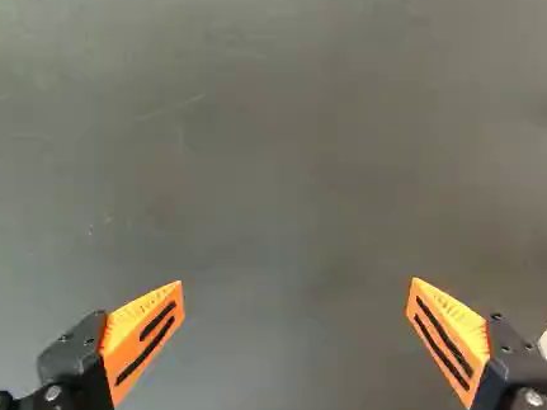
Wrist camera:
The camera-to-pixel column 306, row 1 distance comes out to 17.1 centimetres.
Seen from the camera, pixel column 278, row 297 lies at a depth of 27.5 centimetres.
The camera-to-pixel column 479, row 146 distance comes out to 24.0 centimetres.
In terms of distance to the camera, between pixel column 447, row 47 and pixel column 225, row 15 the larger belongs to pixel column 447, row 47.
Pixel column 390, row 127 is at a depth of 21.7 centimetres.
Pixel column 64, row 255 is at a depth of 21.4 centimetres.
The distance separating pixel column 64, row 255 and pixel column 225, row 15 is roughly 18.7 centimetres.
